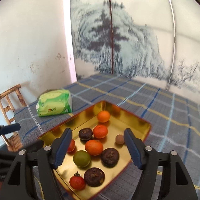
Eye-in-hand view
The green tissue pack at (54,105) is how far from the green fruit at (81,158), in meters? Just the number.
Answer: 0.209
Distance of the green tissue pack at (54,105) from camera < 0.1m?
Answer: no
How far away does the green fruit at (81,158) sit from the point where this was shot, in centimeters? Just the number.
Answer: 16.2
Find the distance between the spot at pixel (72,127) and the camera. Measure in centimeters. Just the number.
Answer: 25.7
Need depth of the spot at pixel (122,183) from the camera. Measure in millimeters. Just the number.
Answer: 134
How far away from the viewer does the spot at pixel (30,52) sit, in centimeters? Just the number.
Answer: 65.0
